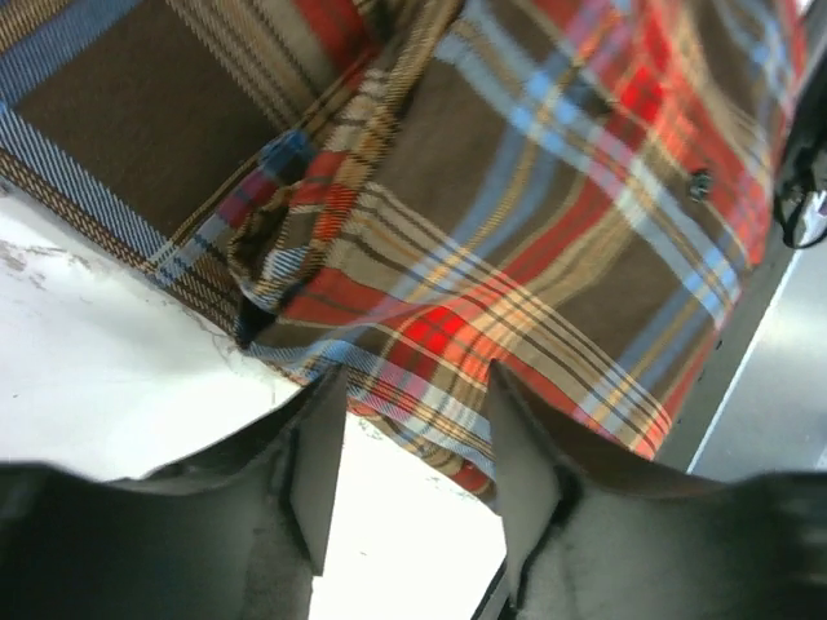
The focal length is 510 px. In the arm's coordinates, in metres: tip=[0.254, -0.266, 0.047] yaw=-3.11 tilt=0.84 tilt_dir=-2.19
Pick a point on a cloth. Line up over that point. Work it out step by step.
Cloth: at (411, 193)
Where the gripper would land: (377, 354)
Error right in the picture ~ -0.002 m
Error up in the picture ~ 0.052 m
Picture right, in the arm's axes = (cos(yaw), sin(yaw)) = (cos(-3.11), sin(-3.11)) = (-1.000, -0.032)
Picture up, in the arm's axes = (-sin(yaw), cos(yaw)) = (0.032, -1.000)
Move = error right * picture right + error up * picture up = -0.002 * (-1.000, -0.032) + 0.052 * (0.032, -1.000) = (0.004, -0.052) m
Target = tip + move = (0.254, -0.266) + (0.004, -0.052) = (0.258, -0.318) m
Length of the move = sqrt(0.004**2 + (-0.052)**2) = 0.052 m
Lined up before the move (within 0.02 m)? 0.052 >= 0.02, so no
